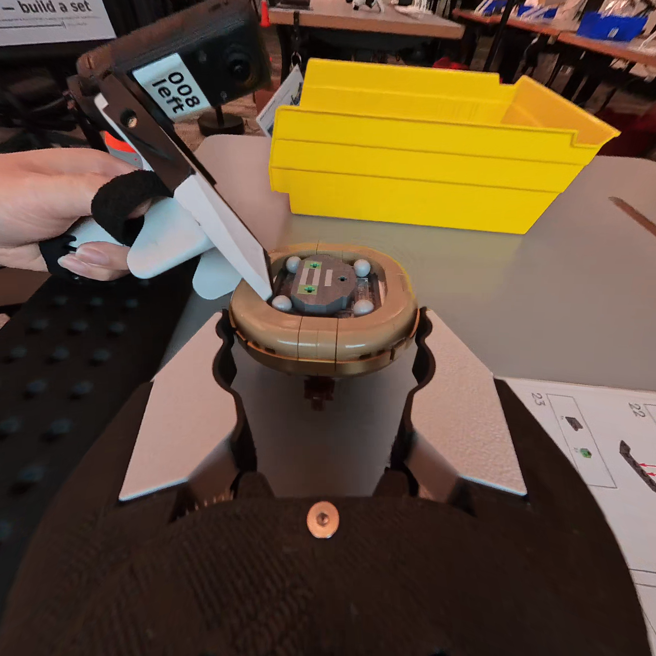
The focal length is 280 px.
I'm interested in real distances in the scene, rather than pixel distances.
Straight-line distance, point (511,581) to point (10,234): 244 millimetres.
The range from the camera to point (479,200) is 278 millimetres.
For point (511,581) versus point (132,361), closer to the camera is point (511,581).
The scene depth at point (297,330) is 117 millimetres.
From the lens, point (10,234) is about 149 millimetres away.
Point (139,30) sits 159 millimetres from the camera.
